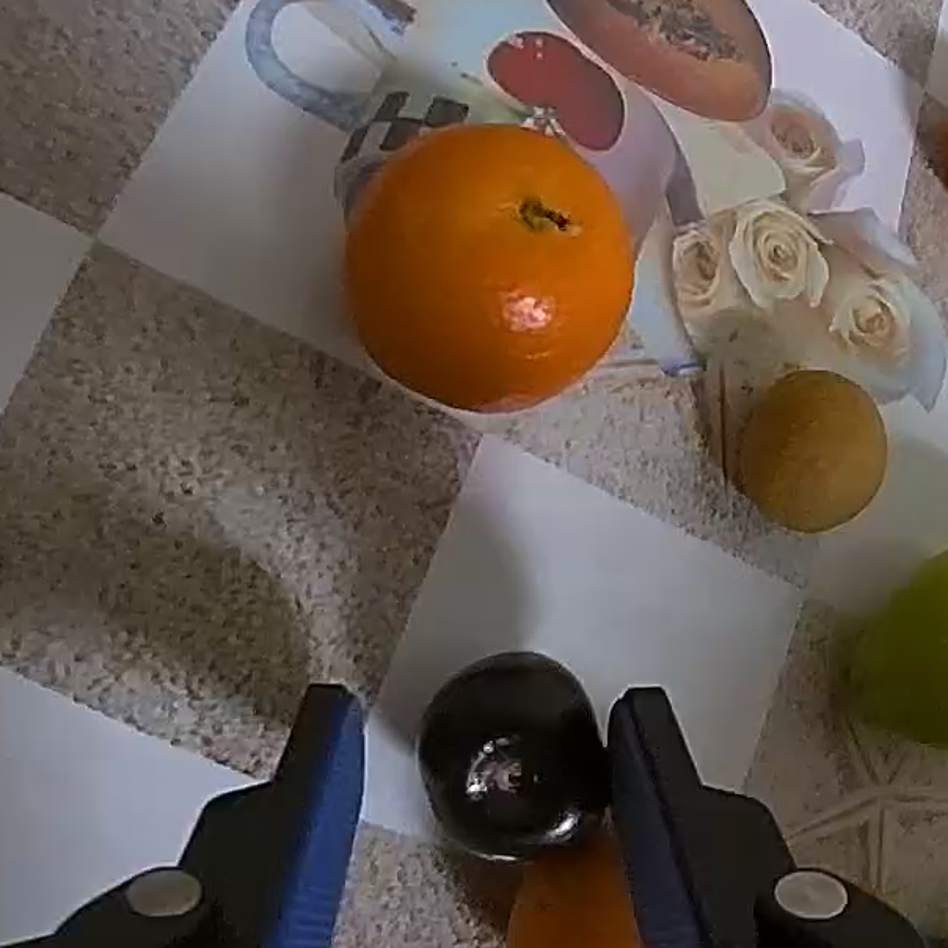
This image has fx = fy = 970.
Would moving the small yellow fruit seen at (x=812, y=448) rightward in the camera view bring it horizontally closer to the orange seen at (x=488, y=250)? no
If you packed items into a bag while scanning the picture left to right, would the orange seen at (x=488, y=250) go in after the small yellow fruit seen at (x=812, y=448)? no
